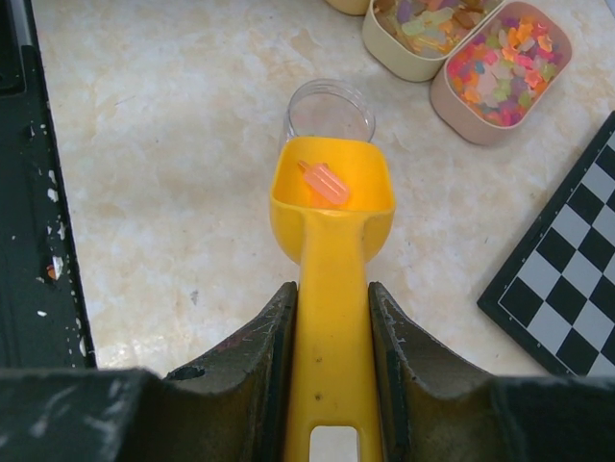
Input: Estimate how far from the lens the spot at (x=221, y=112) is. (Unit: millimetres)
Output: 404
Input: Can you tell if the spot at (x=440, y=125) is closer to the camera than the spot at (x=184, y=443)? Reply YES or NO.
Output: NO.
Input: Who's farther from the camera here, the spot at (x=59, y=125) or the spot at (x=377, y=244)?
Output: spot at (x=59, y=125)
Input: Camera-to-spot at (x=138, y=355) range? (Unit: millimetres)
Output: 330
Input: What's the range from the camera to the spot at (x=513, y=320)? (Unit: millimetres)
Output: 363
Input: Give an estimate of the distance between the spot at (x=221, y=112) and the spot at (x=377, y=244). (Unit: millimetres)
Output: 278
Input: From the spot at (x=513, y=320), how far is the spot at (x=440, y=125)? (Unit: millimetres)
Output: 215
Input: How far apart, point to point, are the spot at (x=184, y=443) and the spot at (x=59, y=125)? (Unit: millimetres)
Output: 403
